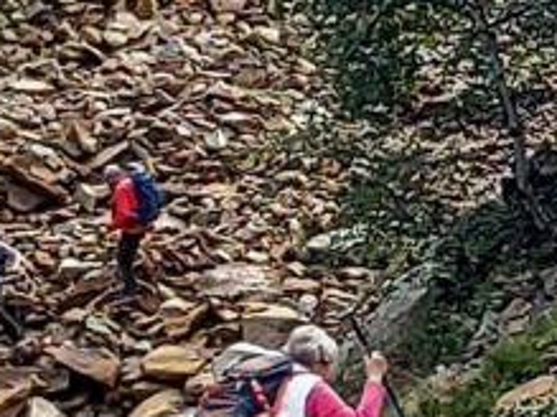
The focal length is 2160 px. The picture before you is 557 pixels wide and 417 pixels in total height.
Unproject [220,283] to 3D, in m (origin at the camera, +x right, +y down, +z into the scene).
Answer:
(-0.30, 0.47, 14.06)

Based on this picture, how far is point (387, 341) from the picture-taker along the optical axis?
11812mm

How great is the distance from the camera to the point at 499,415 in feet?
23.7

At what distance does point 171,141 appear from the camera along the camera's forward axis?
1665 centimetres

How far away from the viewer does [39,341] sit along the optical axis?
13683 mm

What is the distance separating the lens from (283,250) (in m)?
14.6

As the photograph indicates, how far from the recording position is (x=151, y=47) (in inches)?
722

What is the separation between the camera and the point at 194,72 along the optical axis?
17.9m

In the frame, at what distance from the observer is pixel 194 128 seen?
1681 centimetres

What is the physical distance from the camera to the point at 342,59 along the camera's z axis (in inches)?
454
